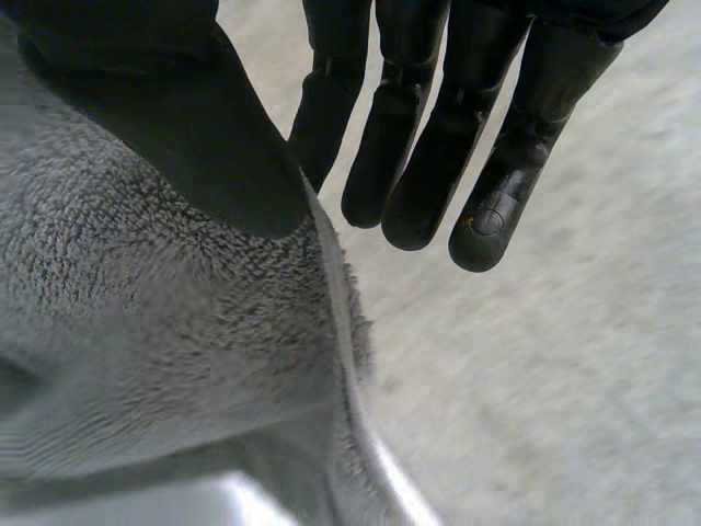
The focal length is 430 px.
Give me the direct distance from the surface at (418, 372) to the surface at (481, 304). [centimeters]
13.7 centimeters

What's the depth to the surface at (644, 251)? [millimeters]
563 millimeters

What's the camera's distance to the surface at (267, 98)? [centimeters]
76.4 centimeters

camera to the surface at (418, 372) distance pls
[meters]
0.647 meters

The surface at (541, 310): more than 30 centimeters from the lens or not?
yes

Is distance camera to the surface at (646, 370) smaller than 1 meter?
yes

